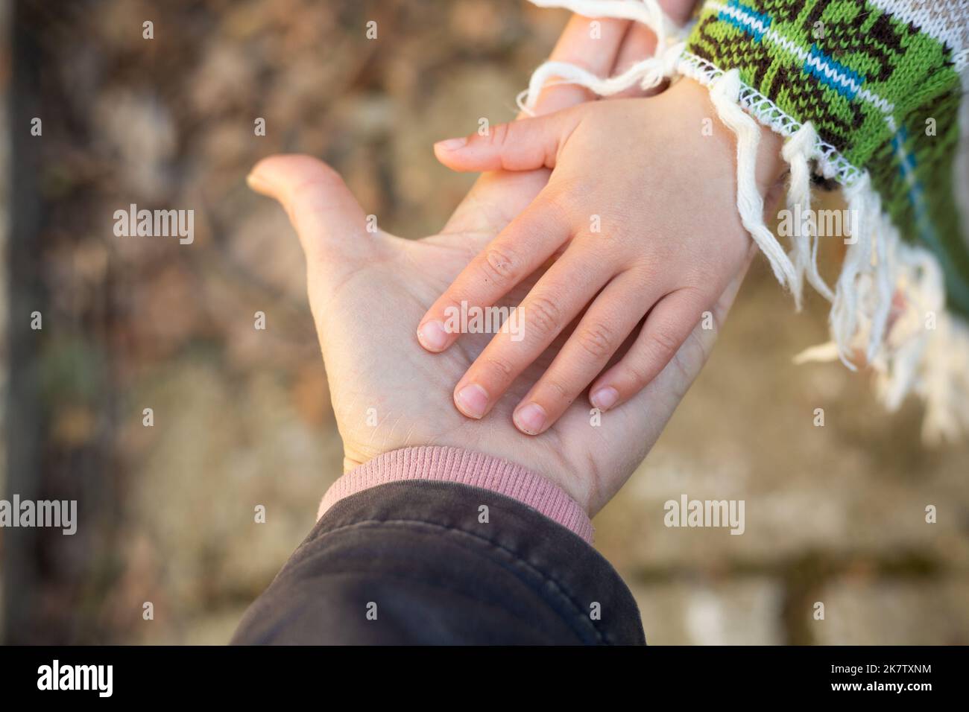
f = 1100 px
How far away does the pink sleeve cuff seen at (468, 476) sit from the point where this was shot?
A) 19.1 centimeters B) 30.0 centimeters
B
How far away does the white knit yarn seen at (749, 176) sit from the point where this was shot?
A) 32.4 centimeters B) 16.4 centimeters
A
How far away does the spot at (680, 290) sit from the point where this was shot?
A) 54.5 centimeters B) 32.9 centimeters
B
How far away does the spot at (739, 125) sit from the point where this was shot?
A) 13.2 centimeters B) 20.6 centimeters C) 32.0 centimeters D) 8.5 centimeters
C
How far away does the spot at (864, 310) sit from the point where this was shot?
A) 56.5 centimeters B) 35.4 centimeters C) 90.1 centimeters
B
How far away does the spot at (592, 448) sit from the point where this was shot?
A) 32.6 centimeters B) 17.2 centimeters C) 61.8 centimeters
A
